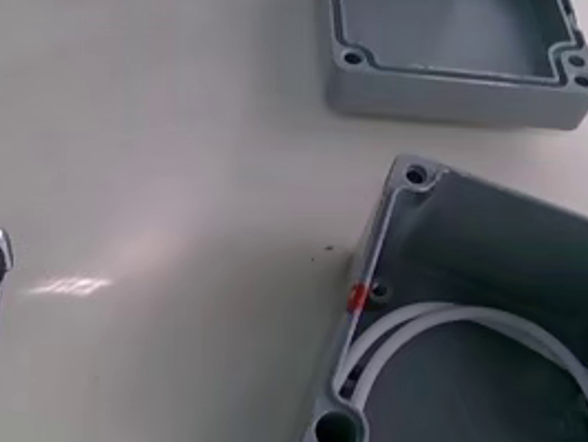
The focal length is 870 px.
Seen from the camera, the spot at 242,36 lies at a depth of 253 millimeters.
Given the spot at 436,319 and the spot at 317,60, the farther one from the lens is the spot at 317,60.
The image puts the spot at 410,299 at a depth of 211 millimeters.
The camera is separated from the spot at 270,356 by 207 millimeters.
